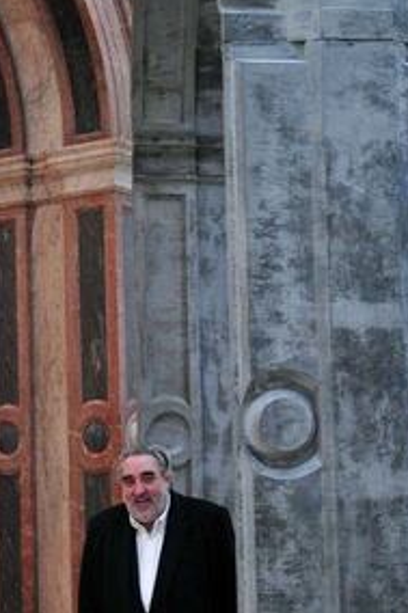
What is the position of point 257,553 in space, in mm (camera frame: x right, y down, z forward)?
(158, 725, 3852)

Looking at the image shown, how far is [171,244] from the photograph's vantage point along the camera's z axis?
5.93 m

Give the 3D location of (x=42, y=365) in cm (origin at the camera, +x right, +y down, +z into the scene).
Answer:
(-84, 31, 675)

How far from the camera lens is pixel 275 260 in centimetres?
395

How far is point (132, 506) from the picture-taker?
4.23 m

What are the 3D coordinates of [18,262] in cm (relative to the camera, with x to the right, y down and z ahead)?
(-97, -23, 680)

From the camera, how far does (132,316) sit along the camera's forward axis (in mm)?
6656

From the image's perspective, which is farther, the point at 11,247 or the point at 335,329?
the point at 11,247

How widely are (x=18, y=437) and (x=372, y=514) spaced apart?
10.4 feet

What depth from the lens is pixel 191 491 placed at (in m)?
6.01

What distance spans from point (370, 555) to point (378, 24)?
5.19 feet

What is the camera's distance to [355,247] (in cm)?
396

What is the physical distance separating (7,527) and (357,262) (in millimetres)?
3372

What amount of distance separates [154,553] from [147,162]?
7.04 feet

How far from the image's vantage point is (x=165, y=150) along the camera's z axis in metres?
5.84

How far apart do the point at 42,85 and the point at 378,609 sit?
3870mm

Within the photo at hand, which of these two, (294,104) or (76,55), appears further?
(76,55)

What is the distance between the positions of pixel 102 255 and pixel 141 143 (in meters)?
0.96

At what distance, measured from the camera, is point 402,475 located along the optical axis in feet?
12.9

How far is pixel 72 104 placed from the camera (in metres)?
6.77

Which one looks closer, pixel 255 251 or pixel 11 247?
pixel 255 251
